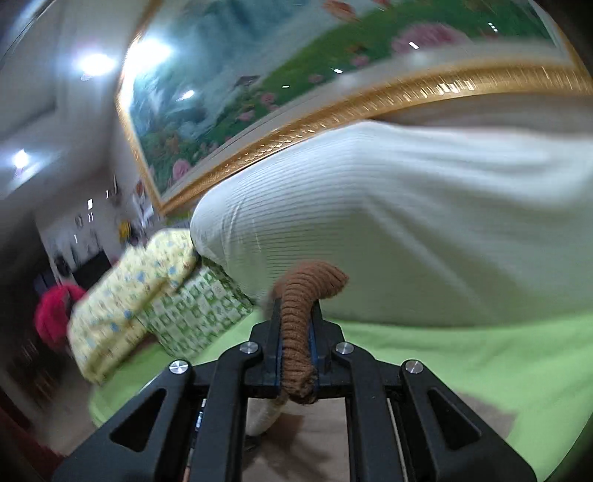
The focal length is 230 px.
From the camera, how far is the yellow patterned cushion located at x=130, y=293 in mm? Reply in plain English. The yellow patterned cushion located at x=130, y=293 has a depth from the camera of 559 mm.
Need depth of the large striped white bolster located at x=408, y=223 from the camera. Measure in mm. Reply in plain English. The depth of the large striped white bolster located at x=408, y=223 is 325 mm.
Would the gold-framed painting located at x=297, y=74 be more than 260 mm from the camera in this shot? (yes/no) yes
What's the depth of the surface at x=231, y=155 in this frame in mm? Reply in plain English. From the lens, the surface at x=231, y=155 is about 760 mm away.
